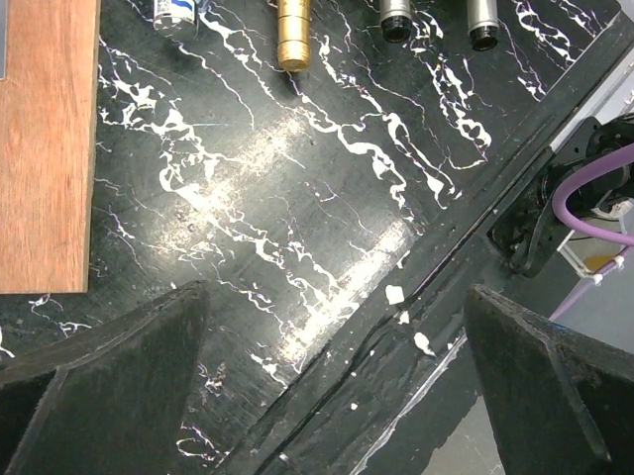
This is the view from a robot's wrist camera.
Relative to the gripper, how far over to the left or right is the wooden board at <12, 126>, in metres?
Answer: left 0.262 metres
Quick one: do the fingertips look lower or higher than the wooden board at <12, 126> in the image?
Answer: lower
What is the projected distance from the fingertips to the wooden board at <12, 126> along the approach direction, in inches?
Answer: around 8.1 inches
